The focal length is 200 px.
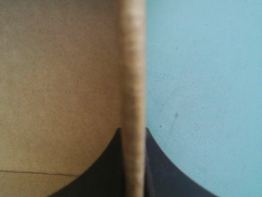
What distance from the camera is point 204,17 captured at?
0.456m

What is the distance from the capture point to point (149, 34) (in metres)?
0.454

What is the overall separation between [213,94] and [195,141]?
10.1 centimetres

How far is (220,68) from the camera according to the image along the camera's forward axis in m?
0.417

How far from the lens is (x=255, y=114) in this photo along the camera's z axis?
1.262 feet

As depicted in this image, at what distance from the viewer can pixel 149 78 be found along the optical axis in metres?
0.422

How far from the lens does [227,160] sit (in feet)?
1.195

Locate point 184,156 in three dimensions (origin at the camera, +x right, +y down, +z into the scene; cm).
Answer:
(9.8, 12.3, 37.1)

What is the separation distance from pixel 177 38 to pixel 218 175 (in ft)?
0.927

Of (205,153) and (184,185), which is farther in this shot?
(205,153)

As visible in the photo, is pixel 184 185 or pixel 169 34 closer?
pixel 184 185

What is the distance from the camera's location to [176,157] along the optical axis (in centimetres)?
37.2

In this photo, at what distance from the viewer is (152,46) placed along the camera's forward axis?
1.458 feet

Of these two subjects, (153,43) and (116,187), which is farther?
(153,43)

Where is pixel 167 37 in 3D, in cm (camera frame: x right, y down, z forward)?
(8.3, -11.4, 44.8)

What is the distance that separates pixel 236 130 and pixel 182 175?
0.357 metres

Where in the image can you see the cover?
[133, 82]

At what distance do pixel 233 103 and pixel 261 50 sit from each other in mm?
131
